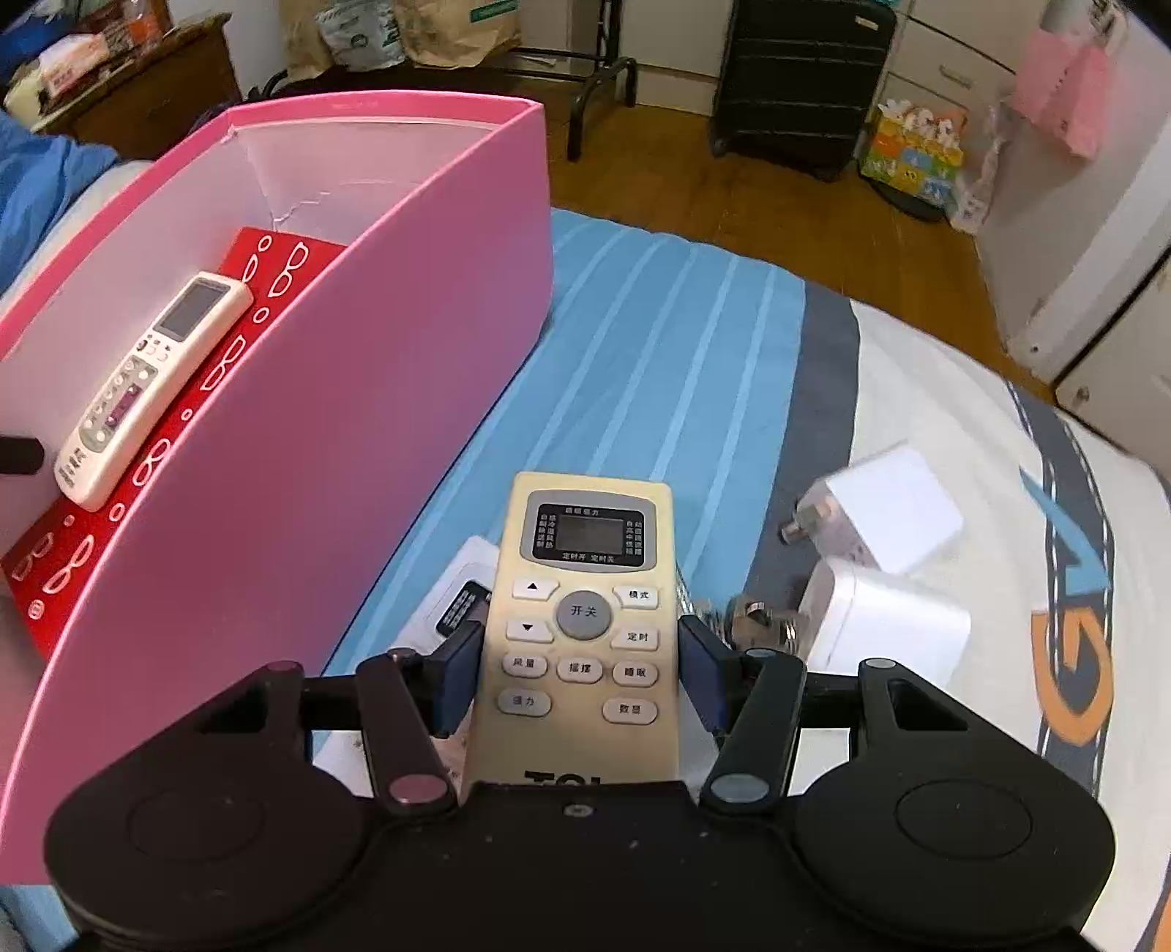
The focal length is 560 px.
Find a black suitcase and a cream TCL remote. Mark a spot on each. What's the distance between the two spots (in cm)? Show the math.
Black suitcase: at (798, 88), depth ≈ 87.1 cm
Cream TCL remote: at (586, 601), depth ≈ 13.5 cm
Gap across the image ≈ 109.0 cm
Depth gap = 87.1 - 13.5 = 73.6 cm
Distance = √(gap across the image² + depth gap²) = √(109.0² + 73.6²) = 131.5 cm
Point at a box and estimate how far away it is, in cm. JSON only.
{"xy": [330, 440], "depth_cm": 14.0}
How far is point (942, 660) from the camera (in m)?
0.140
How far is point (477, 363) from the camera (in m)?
0.199
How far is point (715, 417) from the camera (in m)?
0.240
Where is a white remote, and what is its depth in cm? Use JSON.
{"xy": [147, 381], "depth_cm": 21.3}
